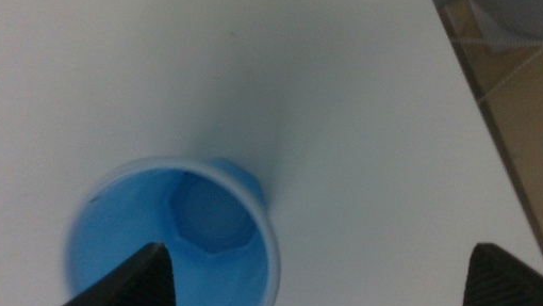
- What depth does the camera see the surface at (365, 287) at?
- 23.0 cm or so.
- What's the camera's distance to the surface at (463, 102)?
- Its depth is about 21.8 cm.
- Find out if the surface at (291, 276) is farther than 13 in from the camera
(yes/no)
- No.
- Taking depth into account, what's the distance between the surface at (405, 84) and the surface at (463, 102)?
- The distance is about 2.8 cm.
